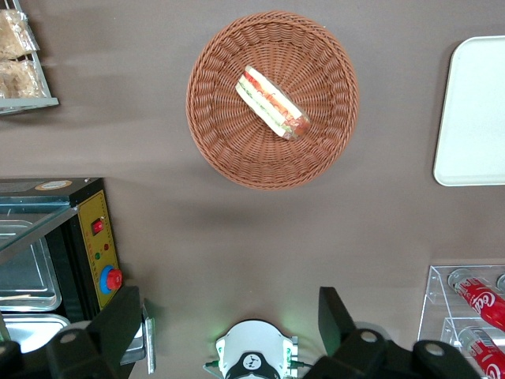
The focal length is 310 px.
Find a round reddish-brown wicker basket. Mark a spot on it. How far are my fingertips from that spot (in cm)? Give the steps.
Where the fingertips would meet: pixel (231, 291), depth: about 16.3 cm
Round reddish-brown wicker basket: pixel (225, 146), depth: about 58.5 cm
Ahead = object depth - fingertip depth = 58.5 - 16.3 = 42.2 cm
Right of the fingertips: about -4.4 cm
Down from the fingertips: about -14.2 cm
Straight-line distance = sqrt(ahead^2 + right^2 + down^2) = sqrt(42.2^2 + (-4.4)^2 + (-14.2)^2) = 44.7 cm
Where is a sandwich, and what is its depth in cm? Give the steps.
Position in the image: (273, 102)
Edges: (259, 116), (282, 92)
Apparent span = sqrt((282 - 259)^2 + (116 - 92)^2) = 33 px
Actual span: about 5.0 cm
Depth = focal length * actual span / apparent span = 310 * 5.0 / 33 = 47.0 cm
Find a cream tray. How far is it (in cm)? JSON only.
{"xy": [473, 110], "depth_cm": 56.1}
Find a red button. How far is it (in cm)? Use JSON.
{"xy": [98, 227], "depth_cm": 60.4}
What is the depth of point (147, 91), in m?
0.573
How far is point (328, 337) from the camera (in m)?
0.128
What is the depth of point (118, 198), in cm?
64.5
